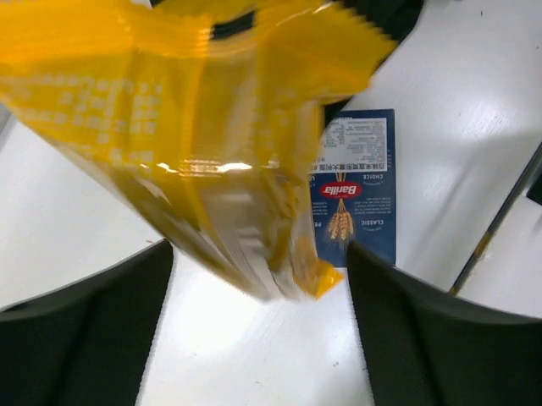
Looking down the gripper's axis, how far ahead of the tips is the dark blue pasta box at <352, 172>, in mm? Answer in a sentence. In the pointing direction, the distance still to close between the jaws and the dark blue pasta box at <352, 172> is 212 millimetres.
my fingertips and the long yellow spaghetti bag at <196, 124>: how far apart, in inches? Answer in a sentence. The long yellow spaghetti bag at <196, 124> sits 3.3 inches from the gripper's fingertips.
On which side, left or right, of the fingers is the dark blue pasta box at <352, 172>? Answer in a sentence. For alignment with the dark blue pasta box at <352, 172>, the direction of travel is right.
